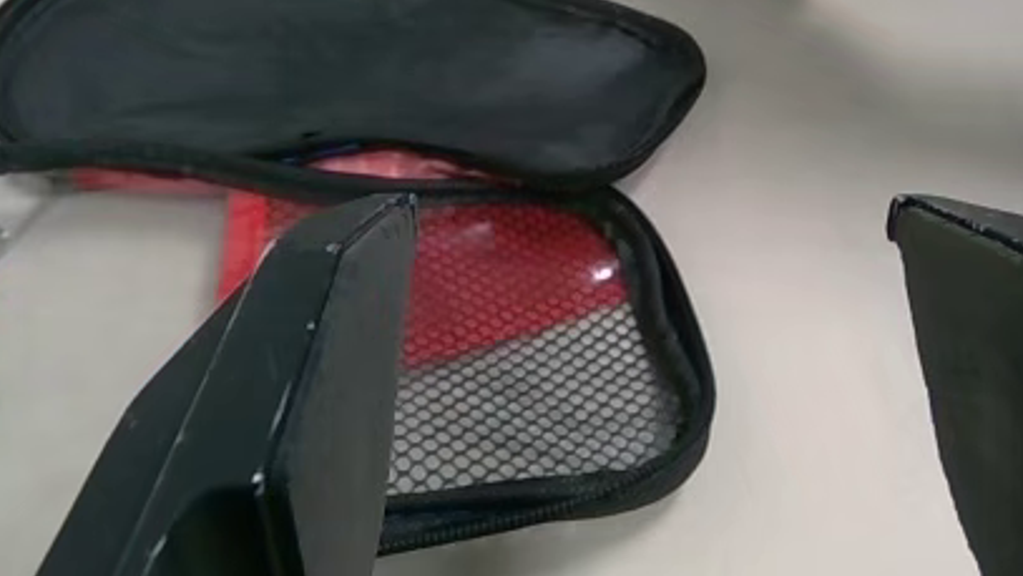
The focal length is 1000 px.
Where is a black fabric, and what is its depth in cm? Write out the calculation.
Position in the image: (260, 26)
Endpoints: (0, 10), (702, 68)
Apparent size = sqrt((702 - 0)^2 + (68 - 10)^2) = 704 px
Real size: about 27.2 cm
Depth = focal length * real size / apparent size = 1000 * 27.2 / 704 = 38.6 cm
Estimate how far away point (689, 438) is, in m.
0.224
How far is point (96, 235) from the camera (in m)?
0.298
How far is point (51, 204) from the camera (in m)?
0.310
